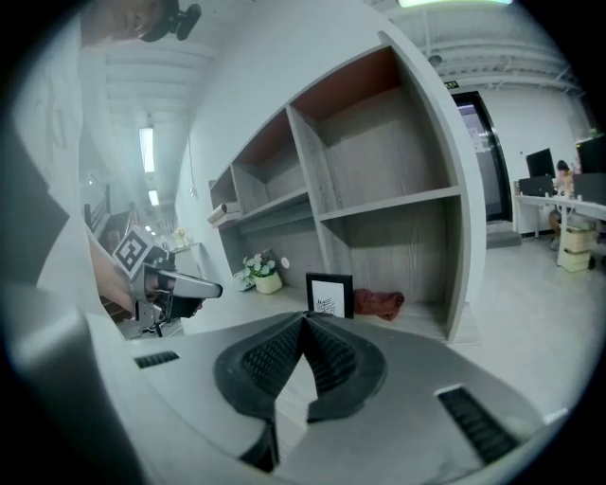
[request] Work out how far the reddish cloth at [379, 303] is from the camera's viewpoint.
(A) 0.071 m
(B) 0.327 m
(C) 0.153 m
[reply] (B) 0.327 m
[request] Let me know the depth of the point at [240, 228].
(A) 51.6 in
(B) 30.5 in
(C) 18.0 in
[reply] (B) 30.5 in
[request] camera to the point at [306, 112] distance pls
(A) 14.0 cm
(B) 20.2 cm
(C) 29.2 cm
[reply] (C) 29.2 cm
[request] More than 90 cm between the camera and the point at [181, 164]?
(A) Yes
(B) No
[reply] (A) Yes
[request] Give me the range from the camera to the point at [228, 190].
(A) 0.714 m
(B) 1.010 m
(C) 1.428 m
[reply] (A) 0.714 m
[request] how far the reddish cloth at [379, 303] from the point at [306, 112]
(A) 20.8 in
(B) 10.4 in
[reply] (A) 20.8 in
